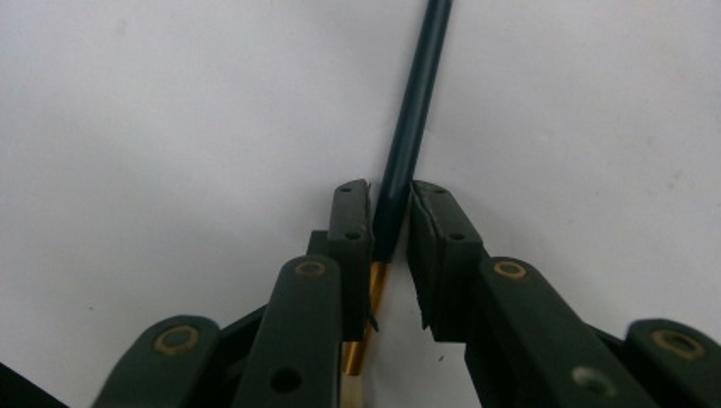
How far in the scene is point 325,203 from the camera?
11.1cm

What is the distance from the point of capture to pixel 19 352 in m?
0.11

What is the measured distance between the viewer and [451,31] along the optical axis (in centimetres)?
10.6

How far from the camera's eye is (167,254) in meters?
0.11

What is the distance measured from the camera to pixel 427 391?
123 mm

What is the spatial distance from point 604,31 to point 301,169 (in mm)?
98

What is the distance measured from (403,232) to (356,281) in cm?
2.8

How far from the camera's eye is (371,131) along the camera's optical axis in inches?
4.30

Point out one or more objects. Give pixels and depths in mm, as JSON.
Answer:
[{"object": "thin dark stick", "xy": [417, 102], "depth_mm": 107}]

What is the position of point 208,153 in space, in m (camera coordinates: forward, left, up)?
(0.107, 0.044, 0.014)

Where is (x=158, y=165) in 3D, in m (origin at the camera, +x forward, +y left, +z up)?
(0.106, 0.058, 0.011)

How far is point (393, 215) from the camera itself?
9.6 centimetres

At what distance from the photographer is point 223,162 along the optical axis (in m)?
0.11

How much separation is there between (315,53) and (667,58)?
0.11 meters

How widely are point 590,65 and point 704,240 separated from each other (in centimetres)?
7.0
